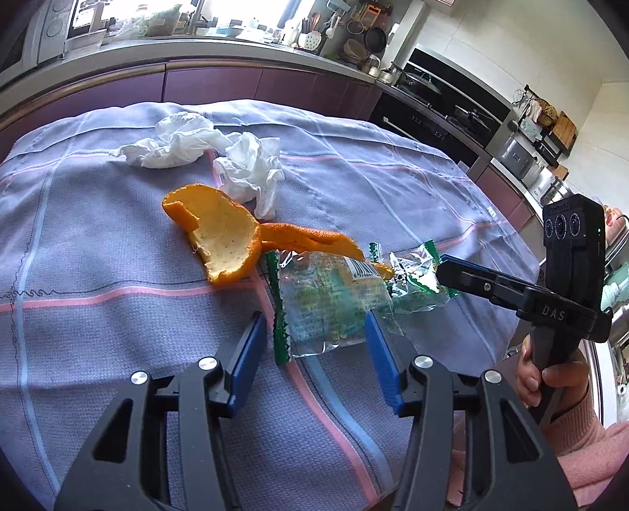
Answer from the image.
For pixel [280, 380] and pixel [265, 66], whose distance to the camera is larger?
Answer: pixel [265, 66]
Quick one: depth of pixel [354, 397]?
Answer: 11.0 cm
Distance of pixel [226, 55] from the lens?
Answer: 45.3 cm
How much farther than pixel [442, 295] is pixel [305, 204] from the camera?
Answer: 4.1 cm
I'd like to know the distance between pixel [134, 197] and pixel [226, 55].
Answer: 59.8 cm
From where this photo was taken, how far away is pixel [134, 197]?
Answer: 13.2 cm
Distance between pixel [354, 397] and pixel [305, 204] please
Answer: 14.9 cm
